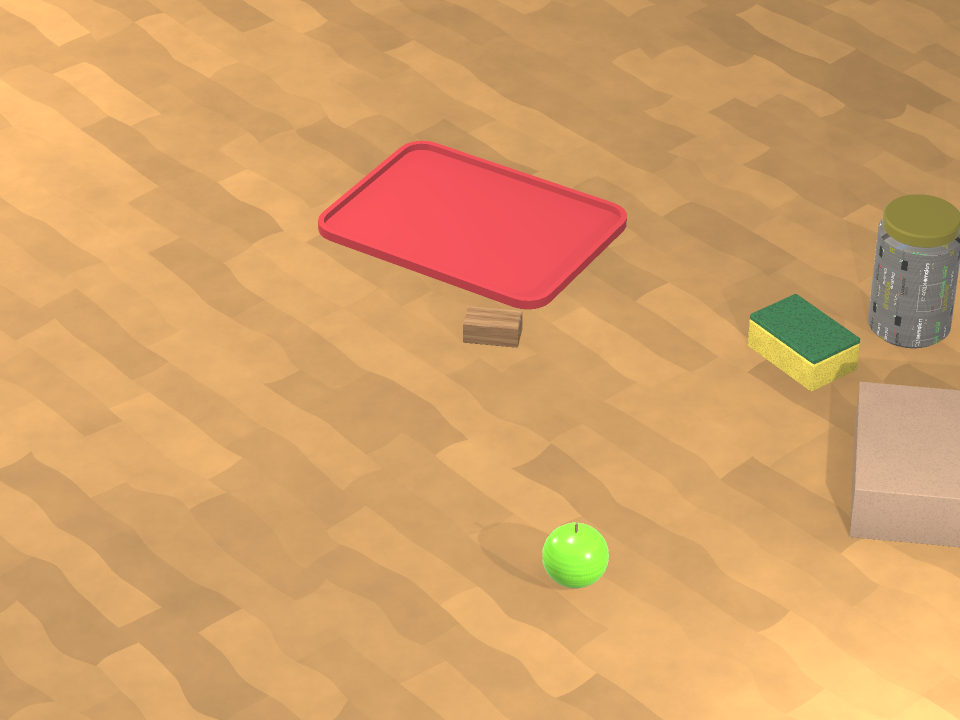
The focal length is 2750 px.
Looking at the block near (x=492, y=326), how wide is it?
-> 0.04 m
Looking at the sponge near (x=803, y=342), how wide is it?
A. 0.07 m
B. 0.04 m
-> A. 0.07 m
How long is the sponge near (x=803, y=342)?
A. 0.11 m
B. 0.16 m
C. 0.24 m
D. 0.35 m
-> A. 0.11 m
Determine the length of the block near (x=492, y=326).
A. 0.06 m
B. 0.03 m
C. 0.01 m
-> A. 0.06 m
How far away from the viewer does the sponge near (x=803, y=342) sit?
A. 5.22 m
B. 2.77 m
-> B. 2.77 m
